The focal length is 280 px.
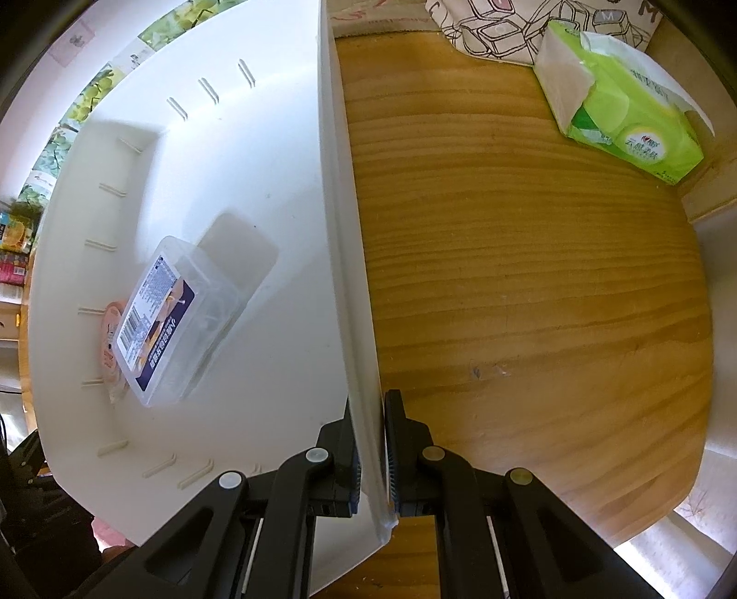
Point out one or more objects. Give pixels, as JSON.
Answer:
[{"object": "table", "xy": [529, 276]}, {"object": "patterned bag", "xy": [498, 27]}, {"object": "clear plastic case", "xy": [177, 317]}, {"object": "green tissue pack", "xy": [621, 101]}]

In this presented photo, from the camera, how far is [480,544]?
0.048 meters

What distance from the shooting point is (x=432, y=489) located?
0.074 m
